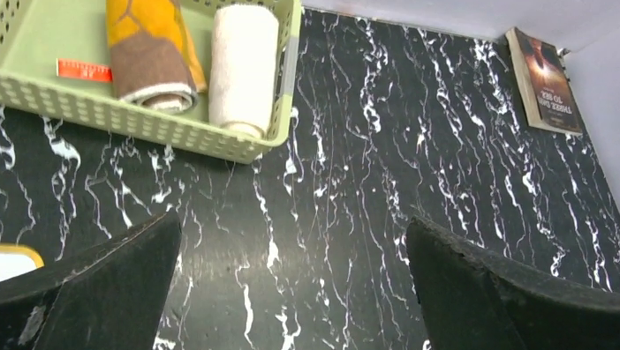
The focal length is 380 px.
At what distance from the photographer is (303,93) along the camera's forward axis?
20.43 inches

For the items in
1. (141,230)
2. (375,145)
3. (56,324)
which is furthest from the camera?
(375,145)

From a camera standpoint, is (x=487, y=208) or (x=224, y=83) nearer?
(x=224, y=83)

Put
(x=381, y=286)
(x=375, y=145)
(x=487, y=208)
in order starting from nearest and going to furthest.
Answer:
1. (x=381, y=286)
2. (x=375, y=145)
3. (x=487, y=208)

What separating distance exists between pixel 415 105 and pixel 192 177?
36.7cm

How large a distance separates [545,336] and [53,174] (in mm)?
413

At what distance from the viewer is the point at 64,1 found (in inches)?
16.16

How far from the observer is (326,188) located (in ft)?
1.597

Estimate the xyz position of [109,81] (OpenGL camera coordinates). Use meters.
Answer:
(-0.215, 0.100, -0.399)

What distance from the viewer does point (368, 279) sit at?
471 mm

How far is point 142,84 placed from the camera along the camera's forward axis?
0.367 metres

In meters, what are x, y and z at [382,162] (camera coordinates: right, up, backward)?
(0.101, 0.017, -0.539)

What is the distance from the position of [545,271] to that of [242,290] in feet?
1.613

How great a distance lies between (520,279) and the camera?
83mm

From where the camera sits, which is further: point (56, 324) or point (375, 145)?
point (375, 145)

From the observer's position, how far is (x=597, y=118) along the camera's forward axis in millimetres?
837

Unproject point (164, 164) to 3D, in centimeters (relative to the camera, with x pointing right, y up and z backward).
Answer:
(-15.8, 1.1, -40.9)

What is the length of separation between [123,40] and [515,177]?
2.026 ft

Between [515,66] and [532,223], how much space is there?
31.7 centimetres

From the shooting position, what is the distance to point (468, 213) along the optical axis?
22.79 inches

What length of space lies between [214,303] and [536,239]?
0.523 m

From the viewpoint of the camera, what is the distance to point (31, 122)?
1.197 ft
